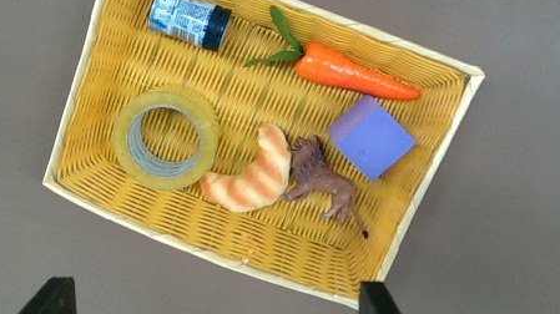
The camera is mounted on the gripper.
**Question:** If a person looks straight into the lens, is the purple block at (366, 133) on their left side relative to the blue-white label at (180, 15)?
**Answer:** yes

**Question:** If this photo were rotated 180 degrees, would the croissant at (243, 192) end up to the left or right of the tape at (157, 173)?
**Answer:** left

**Question:** Picture this frame reflected across its vertical center line. On which side of the croissant at (243, 192), left or right, does the tape at (157, 173) land?
**Answer:** right

**Question:** Horizontally in the camera view, the space between the purple block at (366, 133) and the blue-white label at (180, 15) lies on which side of the blue-white label at (180, 15), left or right?
**Answer:** right

